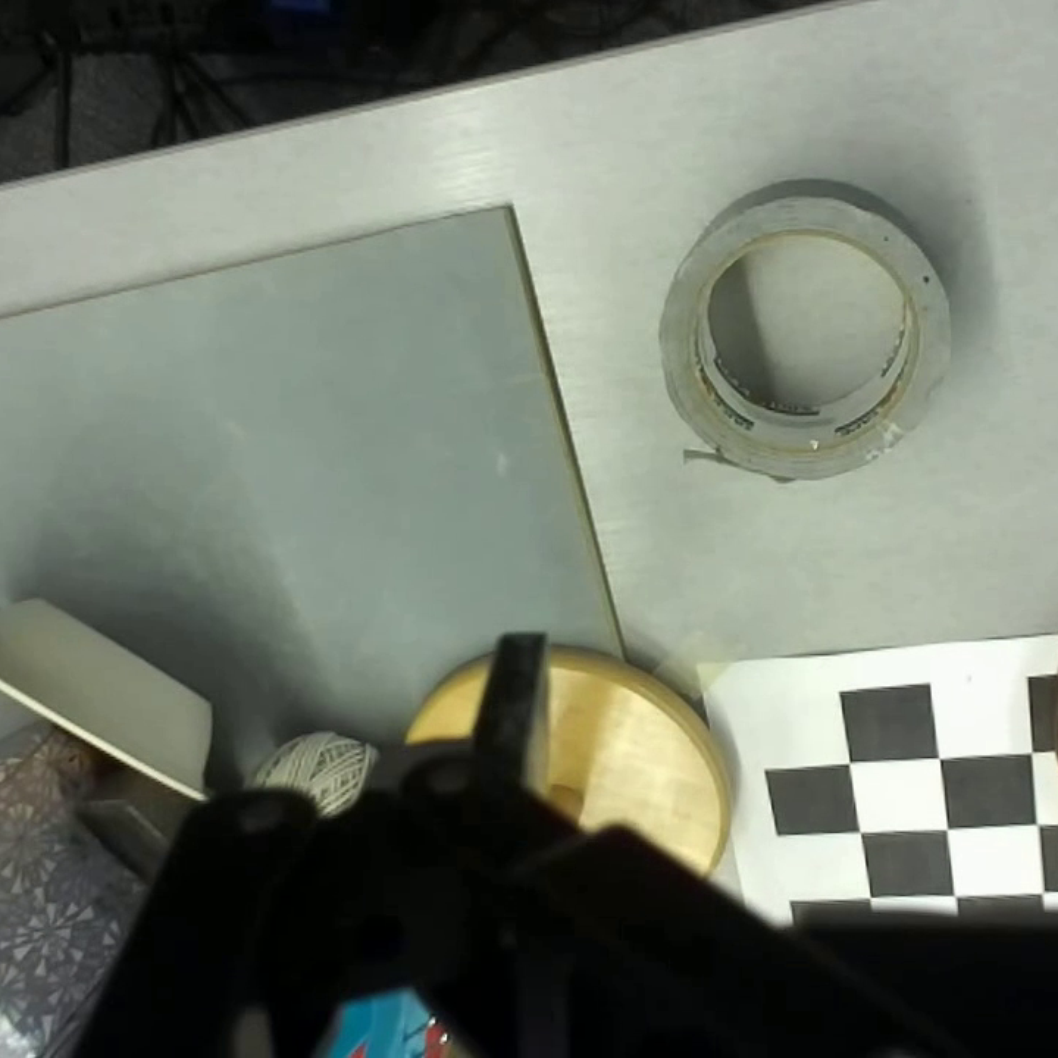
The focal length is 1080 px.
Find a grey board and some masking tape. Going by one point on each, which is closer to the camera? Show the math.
Grey board: at (232, 457), depth: about 48.9 cm
Masking tape: at (781, 438), depth: about 39.6 cm
Depths: 39.6 < 48.9
Answer: masking tape
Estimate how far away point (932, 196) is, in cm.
39.4
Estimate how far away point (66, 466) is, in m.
0.506
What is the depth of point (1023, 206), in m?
0.390
